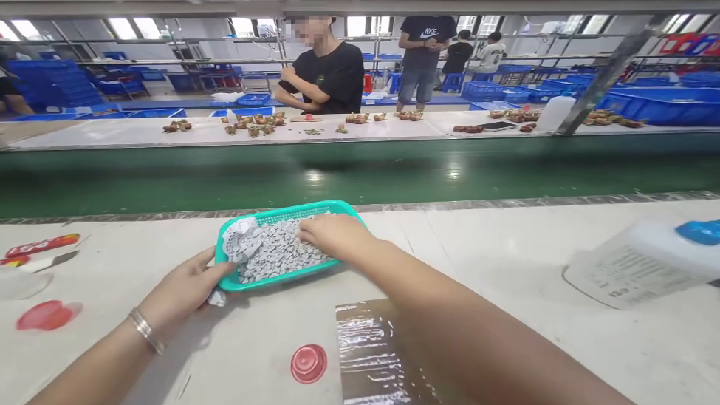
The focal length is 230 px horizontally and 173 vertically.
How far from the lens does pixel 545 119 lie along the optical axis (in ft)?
2.881

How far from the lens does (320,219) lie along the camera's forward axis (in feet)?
1.064

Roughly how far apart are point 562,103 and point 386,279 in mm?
1088

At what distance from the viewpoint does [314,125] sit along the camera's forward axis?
912mm

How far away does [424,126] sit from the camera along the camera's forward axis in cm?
92.0

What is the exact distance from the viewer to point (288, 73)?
3.439ft

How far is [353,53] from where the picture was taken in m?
0.966

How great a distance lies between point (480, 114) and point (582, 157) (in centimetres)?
49.5

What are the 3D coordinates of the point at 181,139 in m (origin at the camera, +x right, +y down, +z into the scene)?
(-0.667, -0.309, 0.779)

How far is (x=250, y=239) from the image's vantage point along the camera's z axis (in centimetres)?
37.8

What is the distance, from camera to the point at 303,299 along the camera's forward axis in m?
0.348

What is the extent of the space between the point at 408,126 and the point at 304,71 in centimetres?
69.1

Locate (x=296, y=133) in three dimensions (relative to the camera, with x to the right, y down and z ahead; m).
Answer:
(-0.253, -0.363, 0.851)

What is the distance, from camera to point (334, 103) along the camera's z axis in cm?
107.6

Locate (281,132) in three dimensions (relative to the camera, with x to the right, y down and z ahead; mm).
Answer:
(-316, -371, 855)
